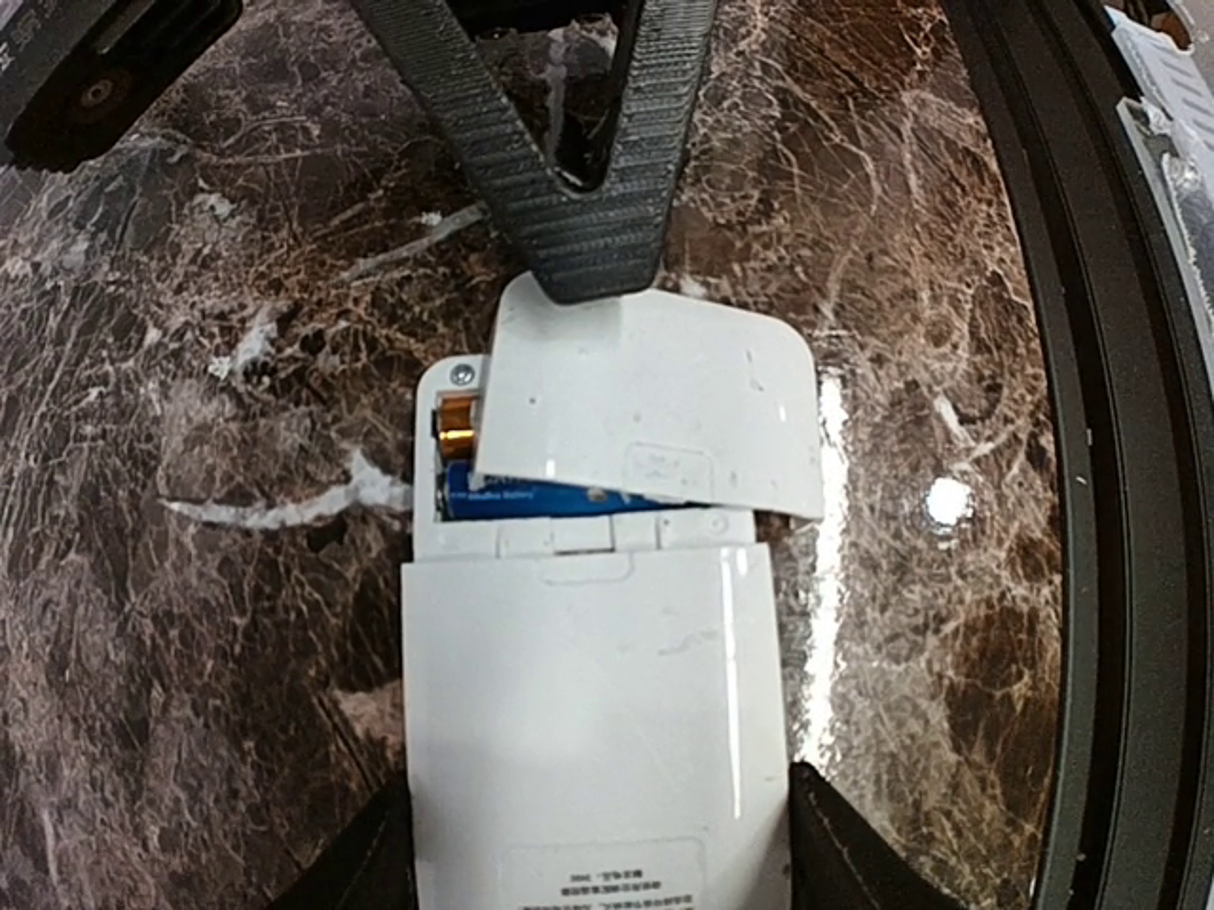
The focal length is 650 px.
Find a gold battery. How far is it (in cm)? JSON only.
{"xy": [458, 412], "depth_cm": 10.1}
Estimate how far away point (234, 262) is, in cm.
13.1
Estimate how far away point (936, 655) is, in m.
0.10
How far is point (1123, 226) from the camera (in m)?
0.13
